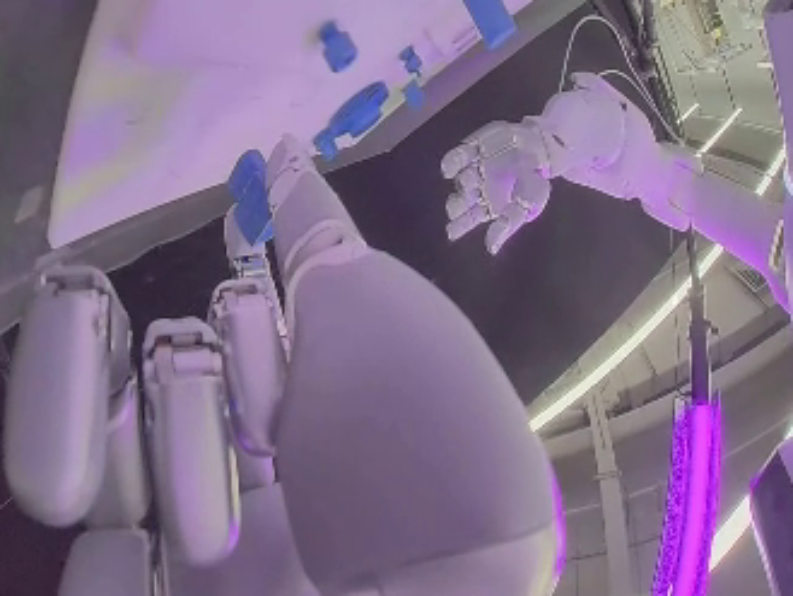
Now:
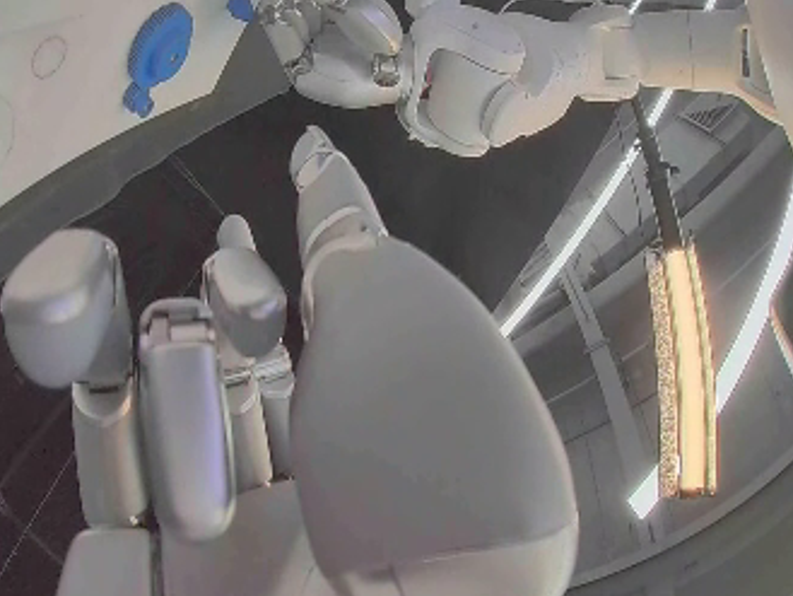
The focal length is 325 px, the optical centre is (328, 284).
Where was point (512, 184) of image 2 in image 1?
[564, 298]
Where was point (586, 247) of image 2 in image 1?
[617, 375]
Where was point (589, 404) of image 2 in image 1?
[588, 530]
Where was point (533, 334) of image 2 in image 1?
[548, 445]
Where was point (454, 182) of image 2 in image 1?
[513, 281]
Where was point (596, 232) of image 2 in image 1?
[629, 364]
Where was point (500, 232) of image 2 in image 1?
[543, 340]
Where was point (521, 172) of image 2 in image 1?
[574, 289]
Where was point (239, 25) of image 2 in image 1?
[397, 102]
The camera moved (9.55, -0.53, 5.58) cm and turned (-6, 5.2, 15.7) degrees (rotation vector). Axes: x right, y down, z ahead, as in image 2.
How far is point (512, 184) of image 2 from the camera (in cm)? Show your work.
Same point in image 1: (564, 298)
Lens distortion: too large to triangulate
Depth by eye ≈ 111.7 cm
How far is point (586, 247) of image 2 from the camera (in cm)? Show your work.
Same point in image 1: (617, 375)
Lens distortion: too large to triangulate
Depth by eye ≈ 273.1 cm
